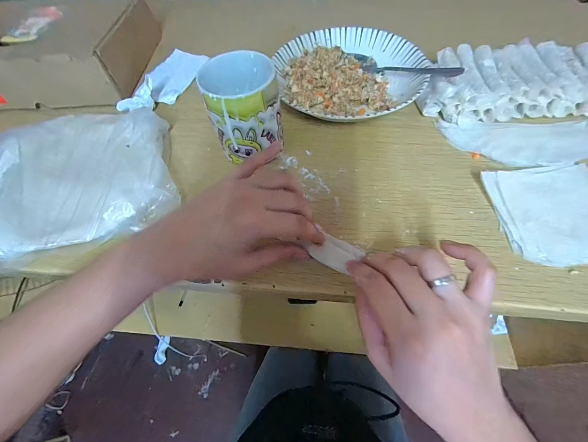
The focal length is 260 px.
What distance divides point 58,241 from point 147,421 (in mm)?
1139

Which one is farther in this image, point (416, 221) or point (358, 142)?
point (358, 142)

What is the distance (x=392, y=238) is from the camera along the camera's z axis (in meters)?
0.27

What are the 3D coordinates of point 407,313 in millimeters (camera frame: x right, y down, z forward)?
(73, 59, 170)

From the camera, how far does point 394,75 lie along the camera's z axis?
39.5cm

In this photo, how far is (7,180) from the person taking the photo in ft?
0.99

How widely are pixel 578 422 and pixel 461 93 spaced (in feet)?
3.61

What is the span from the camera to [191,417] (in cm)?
103.5

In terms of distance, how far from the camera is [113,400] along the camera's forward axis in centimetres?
109.5

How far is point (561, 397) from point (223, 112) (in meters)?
1.27

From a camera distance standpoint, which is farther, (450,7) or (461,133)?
(450,7)

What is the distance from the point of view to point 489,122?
0.33 m

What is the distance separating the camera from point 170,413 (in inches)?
41.41

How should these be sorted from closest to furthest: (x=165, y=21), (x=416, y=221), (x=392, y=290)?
1. (x=392, y=290)
2. (x=416, y=221)
3. (x=165, y=21)

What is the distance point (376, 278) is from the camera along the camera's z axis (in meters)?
0.19

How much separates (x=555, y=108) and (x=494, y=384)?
0.35 metres

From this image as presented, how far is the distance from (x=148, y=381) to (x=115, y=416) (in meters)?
0.16

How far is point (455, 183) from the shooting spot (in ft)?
0.97

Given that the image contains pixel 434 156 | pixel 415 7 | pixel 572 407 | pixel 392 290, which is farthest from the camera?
pixel 572 407

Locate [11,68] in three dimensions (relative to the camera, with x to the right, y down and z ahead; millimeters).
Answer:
(-382, -206, 357)

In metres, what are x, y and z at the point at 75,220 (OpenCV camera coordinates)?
(-0.228, -0.001, 0.276)

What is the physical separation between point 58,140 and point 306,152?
322 millimetres

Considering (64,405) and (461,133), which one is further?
(64,405)
